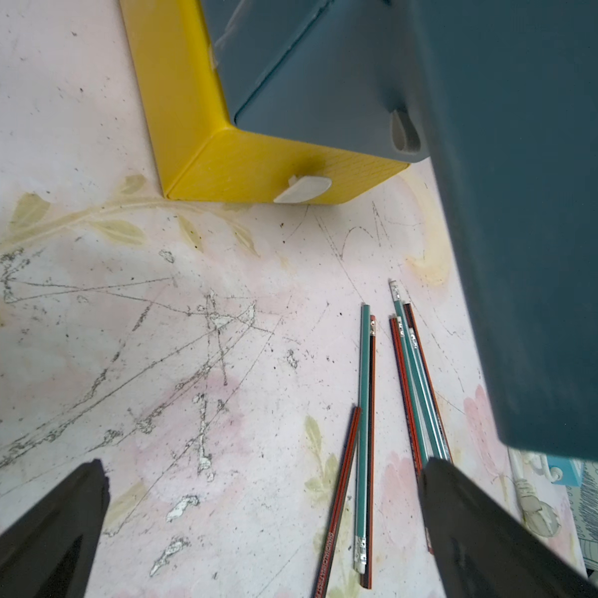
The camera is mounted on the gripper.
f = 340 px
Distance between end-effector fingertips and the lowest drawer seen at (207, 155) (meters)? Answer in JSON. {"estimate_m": 0.141}
